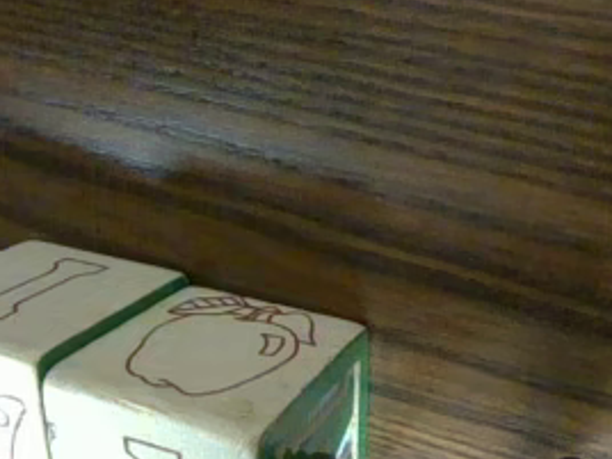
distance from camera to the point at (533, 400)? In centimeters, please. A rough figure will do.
10 centimeters
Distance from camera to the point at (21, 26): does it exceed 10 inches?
no
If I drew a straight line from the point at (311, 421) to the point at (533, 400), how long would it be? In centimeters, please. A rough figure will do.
3 centimeters
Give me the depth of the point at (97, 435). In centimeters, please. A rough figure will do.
9 centimeters
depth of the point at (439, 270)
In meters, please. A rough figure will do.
0.10 meters
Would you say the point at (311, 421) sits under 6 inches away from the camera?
yes
